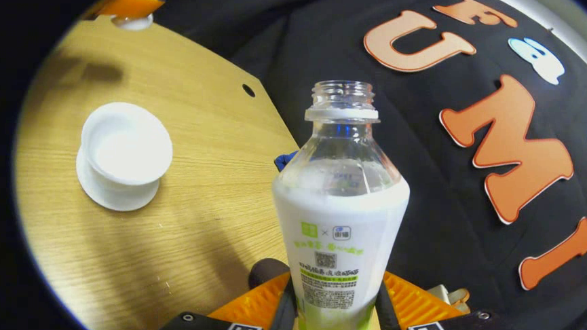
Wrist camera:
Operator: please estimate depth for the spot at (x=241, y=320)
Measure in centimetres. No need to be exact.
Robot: The depth is 7 cm.
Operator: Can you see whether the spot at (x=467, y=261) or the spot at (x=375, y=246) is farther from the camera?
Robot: It's the spot at (x=467, y=261).
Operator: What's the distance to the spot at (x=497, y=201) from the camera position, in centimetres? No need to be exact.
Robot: Depth: 32 cm.
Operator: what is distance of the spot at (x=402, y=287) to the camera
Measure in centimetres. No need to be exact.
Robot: It's about 9 cm away.
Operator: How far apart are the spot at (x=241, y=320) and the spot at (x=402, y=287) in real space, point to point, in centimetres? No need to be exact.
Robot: The distance is about 9 cm.
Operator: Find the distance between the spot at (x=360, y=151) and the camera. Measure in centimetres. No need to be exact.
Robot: 8 cm, roughly.
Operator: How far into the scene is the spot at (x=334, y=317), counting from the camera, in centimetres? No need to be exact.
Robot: Around 9 cm.
